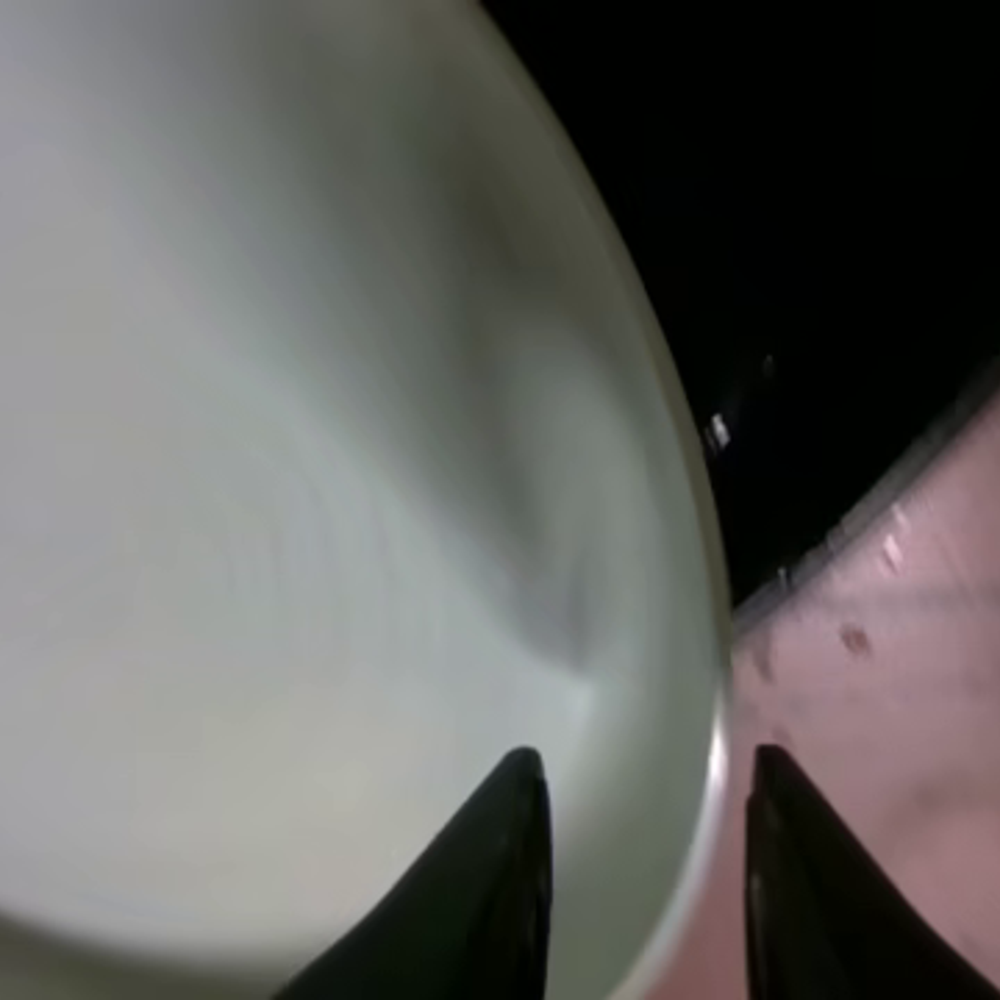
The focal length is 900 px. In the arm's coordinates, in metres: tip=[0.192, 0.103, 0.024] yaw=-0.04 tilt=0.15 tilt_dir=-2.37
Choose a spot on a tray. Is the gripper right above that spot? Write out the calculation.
Tray: at (923, 226)
Spot straight below the gripper: (663, 615)
Gap right in the picture ~ 0.026 m
Gap up in the picture ~ 0.055 m
Picture right, in the arm's axes = (cos(yaw), sin(yaw)) = (cos(-0.04), sin(-0.04)) = (0.999, -0.040)
Picture up, in the arm's axes = (-sin(yaw), cos(yaw)) = (0.040, 0.999)
Move = gap right * picture right + gap up * picture up = 0.026 * (0.999, -0.040) + 0.055 * (0.040, 0.999) = (0.028, 0.054) m
New position = tip + move = (0.192, 0.103) + (0.028, 0.054) = (0.220, 0.157) m
Length of the move = sqrt(0.028**2 + 0.054**2) = 0.061 m
Lined up (within 0.02 m)? 0.061 >= 0.02, so no
